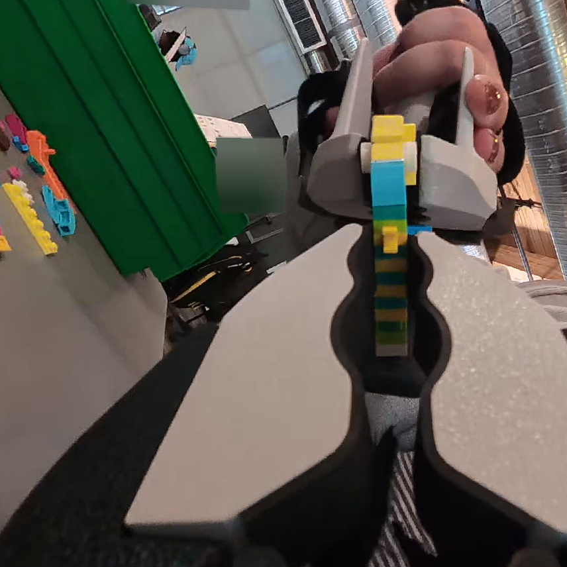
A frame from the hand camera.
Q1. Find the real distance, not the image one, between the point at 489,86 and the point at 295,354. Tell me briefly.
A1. approx 13.7 centimeters

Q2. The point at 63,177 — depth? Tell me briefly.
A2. Around 51.8 centimeters.

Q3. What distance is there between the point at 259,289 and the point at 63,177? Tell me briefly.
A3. Close to 45.8 centimeters.

